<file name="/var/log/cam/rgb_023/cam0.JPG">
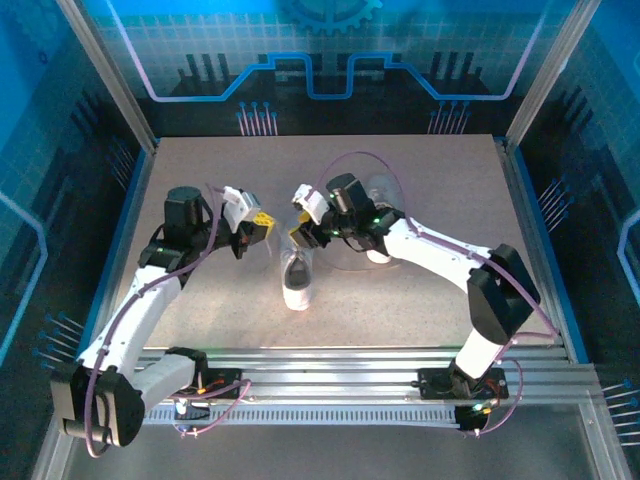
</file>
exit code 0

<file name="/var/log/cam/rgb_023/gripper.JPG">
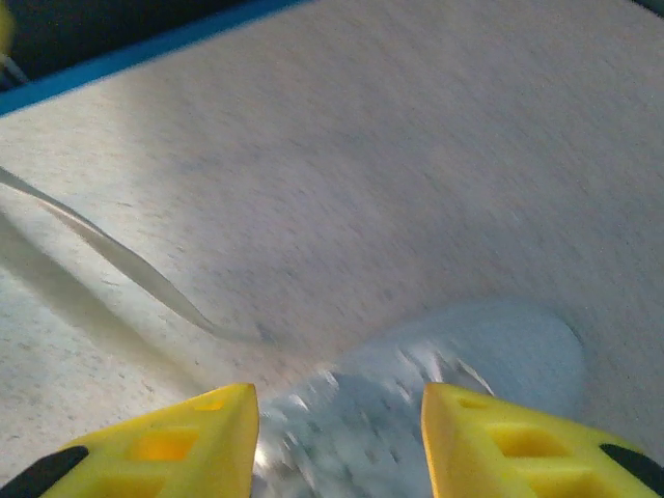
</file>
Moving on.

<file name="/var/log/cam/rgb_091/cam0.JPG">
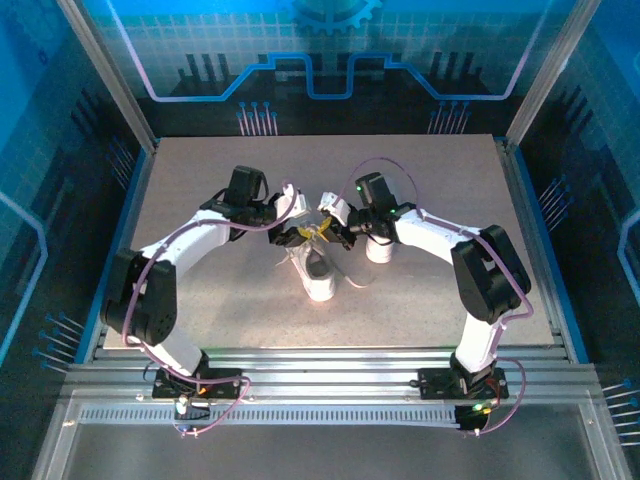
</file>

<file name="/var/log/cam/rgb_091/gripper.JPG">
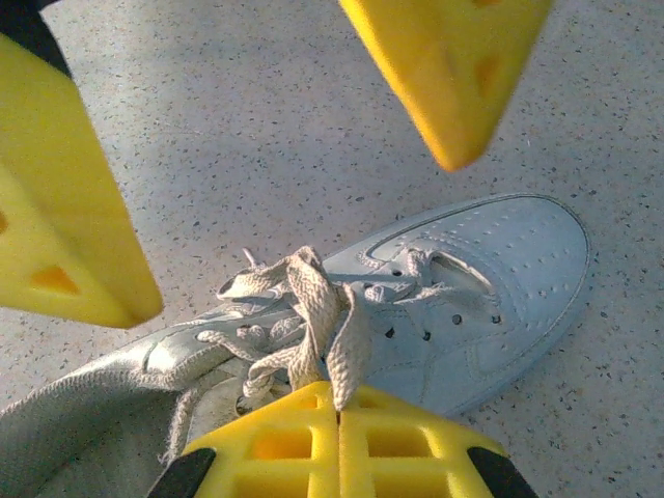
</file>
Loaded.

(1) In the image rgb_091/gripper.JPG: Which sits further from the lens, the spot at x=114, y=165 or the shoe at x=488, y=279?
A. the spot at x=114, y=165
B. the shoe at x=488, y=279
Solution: A.
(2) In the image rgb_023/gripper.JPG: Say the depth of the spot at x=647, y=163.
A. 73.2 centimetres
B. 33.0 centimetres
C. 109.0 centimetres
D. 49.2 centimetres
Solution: B.
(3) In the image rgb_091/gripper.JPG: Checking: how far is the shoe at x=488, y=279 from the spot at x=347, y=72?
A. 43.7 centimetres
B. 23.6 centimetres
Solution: B.
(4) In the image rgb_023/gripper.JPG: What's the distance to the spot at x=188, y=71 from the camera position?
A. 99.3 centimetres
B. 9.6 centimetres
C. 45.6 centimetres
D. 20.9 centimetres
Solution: C.
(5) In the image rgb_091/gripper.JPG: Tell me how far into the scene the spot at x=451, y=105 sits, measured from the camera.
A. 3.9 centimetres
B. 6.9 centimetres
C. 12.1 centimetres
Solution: B.
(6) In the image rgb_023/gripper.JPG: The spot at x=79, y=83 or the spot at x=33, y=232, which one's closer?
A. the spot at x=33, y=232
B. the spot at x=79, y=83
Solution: A.
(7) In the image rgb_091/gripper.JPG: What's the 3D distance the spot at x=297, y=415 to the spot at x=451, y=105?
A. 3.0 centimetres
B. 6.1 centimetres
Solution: B.
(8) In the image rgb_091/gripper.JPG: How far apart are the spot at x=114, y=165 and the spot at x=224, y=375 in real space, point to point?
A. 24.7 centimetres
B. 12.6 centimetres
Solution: A.
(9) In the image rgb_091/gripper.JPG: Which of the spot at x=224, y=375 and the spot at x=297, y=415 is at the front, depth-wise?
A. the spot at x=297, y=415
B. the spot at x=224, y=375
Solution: A.
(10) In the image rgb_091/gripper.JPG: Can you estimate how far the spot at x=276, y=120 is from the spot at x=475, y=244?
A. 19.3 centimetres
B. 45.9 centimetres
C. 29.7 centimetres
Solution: A.
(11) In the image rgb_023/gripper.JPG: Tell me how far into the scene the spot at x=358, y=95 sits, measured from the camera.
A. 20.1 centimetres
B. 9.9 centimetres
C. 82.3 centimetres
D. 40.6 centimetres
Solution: D.
